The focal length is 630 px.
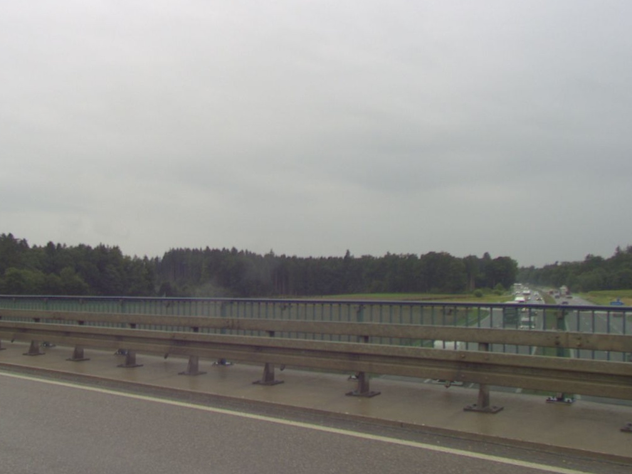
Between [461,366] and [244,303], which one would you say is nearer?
[461,366]

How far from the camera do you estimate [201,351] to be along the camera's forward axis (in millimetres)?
8205

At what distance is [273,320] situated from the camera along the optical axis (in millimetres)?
9035

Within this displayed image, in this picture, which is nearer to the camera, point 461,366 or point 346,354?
point 461,366

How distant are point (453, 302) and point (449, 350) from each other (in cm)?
129

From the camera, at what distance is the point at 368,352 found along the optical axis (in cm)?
706

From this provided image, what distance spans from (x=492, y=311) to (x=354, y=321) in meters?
1.52

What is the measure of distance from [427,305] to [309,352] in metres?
1.52

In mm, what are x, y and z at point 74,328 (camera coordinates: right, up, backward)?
(-3909, -1448, -9650)

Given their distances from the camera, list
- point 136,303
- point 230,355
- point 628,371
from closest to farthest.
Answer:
point 628,371 < point 230,355 < point 136,303

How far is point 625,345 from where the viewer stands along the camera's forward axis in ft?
19.9

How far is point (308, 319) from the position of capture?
7702mm

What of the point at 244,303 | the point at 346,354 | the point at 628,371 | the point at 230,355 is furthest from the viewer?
the point at 244,303

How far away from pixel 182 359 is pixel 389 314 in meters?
3.80

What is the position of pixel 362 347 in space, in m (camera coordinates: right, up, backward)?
(0.49, -1.18, -7.03)

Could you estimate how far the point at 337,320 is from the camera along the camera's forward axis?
27.7ft

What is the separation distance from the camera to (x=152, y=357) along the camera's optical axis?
1032 cm

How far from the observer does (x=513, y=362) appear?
6304mm

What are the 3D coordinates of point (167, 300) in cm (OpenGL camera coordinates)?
(-246, -103, -1015)

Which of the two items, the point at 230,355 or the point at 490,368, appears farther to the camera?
the point at 230,355

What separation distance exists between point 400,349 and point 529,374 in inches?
49.7

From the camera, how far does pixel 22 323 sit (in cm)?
1045

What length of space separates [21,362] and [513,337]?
7.66 metres
